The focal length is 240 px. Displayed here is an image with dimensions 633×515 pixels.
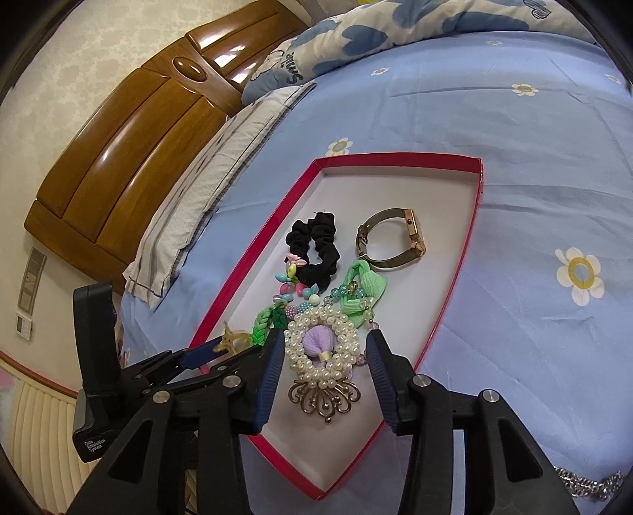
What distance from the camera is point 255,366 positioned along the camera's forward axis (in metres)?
0.090

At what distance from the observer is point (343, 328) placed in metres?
0.164

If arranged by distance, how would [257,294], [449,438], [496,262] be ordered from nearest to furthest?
[449,438] < [496,262] < [257,294]

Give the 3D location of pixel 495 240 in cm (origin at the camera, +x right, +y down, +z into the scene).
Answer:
(13.3, -2.4, 15.1)

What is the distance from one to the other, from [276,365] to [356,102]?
466 millimetres

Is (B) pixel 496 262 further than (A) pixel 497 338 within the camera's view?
Yes

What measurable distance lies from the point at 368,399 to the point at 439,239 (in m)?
0.132

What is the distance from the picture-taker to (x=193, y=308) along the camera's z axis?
324mm

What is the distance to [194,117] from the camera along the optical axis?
2.356 ft

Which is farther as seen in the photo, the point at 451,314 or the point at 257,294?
the point at 257,294

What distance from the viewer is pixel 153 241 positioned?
45.2 centimetres

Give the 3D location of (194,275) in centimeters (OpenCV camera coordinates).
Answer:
(-21.7, 0.6, 37.8)

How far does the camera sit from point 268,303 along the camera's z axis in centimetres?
24.4

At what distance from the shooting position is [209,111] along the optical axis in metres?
0.752

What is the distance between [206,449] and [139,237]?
880mm

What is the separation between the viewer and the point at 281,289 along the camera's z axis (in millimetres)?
225

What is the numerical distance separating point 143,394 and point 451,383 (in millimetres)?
206
